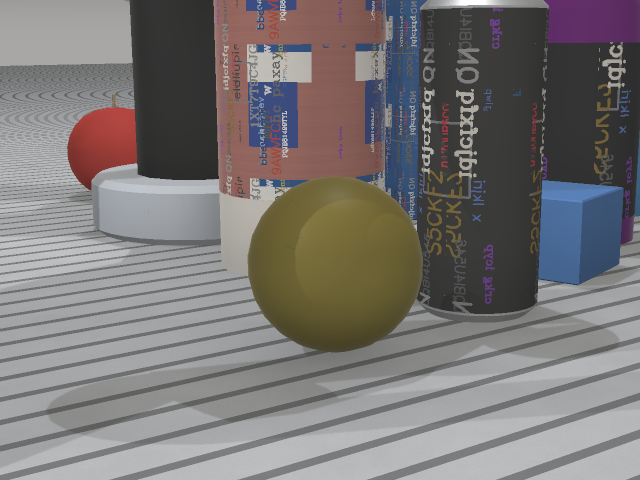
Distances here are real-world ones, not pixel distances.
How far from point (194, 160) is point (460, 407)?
308mm

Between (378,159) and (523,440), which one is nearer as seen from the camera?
(523,440)

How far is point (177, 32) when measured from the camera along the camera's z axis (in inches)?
22.07

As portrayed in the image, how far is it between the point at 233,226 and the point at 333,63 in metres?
0.097

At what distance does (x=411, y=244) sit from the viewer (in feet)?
1.142

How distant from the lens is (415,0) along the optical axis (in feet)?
1.979

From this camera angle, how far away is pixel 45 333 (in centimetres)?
39.3

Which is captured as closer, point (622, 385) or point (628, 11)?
point (622, 385)

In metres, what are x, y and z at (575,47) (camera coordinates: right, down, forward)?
(0.141, -0.106, 0.527)

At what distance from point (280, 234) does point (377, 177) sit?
0.158 m

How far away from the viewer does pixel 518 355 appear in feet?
1.186

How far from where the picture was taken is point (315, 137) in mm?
462

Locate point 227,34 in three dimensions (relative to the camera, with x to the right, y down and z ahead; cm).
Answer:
(-4.5, -10.1, 46.9)

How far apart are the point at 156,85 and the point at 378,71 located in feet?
0.517

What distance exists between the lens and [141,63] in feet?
1.895

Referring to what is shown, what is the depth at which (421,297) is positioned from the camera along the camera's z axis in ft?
1.364

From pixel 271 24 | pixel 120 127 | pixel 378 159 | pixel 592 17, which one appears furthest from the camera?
pixel 120 127
